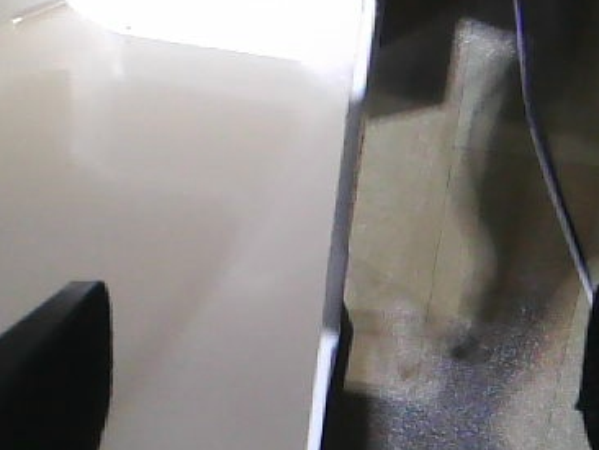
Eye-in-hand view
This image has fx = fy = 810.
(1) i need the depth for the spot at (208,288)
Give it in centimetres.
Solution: 35.2 cm
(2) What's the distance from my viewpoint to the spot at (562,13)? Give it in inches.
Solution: 23.3 in
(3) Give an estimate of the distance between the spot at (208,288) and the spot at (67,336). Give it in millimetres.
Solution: 249 mm
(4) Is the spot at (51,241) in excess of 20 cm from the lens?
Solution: Yep
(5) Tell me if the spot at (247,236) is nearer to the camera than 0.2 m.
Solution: Nope
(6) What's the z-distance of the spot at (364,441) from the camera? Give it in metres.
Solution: 0.872 m
